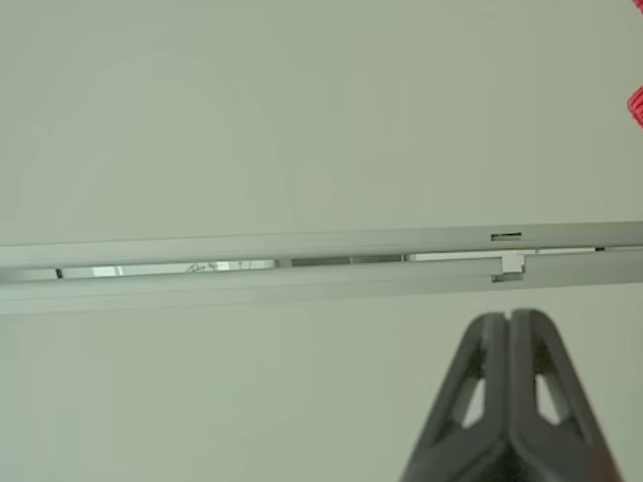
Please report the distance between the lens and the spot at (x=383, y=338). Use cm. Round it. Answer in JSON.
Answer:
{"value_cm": 71}
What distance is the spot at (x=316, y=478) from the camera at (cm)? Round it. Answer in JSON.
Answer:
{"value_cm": 76}
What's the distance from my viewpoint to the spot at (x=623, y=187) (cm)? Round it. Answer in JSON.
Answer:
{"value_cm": 64}
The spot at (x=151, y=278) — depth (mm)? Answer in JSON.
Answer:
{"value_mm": 686}
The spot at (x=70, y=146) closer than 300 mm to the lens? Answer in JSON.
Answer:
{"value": false}
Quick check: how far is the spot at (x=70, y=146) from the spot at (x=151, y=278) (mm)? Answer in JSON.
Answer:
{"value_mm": 128}
